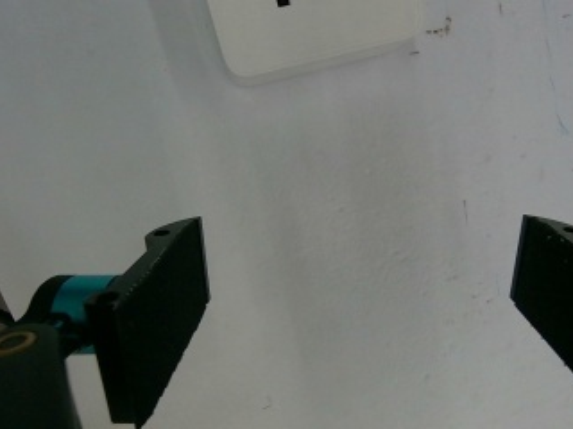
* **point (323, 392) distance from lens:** 22cm.
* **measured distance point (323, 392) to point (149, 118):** 17cm.
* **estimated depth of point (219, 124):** 19cm.
